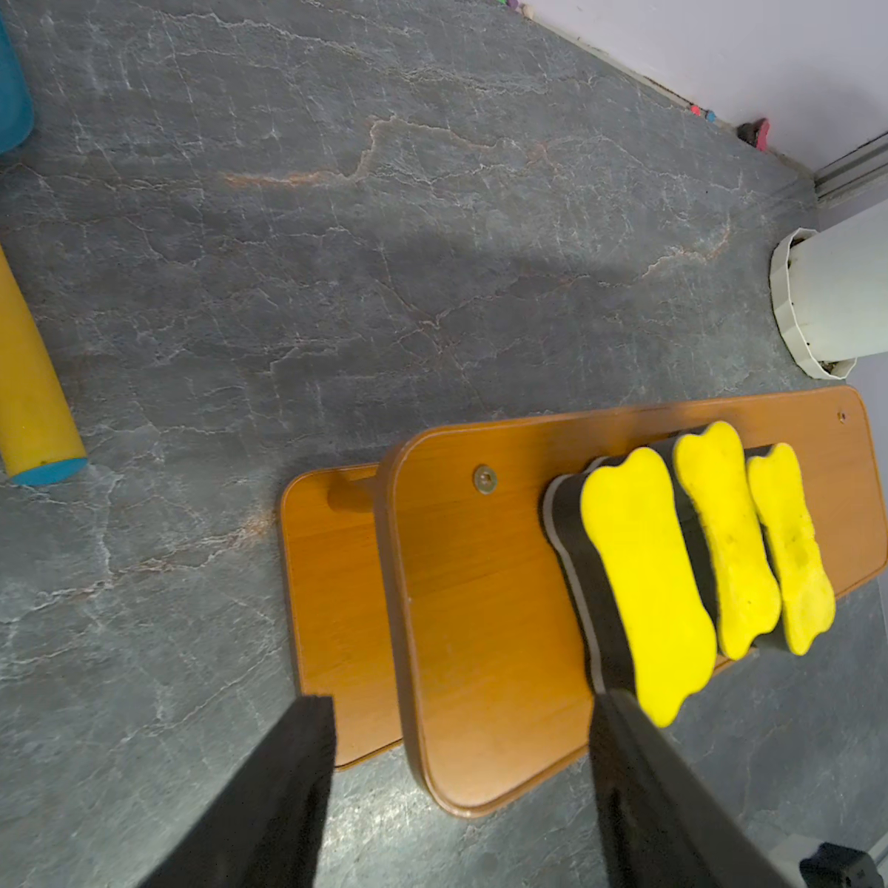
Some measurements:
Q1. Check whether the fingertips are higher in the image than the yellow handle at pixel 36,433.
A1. no

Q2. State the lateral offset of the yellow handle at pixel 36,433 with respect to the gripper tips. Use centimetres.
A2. left: 15.6 cm

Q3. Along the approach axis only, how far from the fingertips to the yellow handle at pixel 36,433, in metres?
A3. 0.105 m

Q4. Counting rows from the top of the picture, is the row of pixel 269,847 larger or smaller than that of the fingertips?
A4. larger

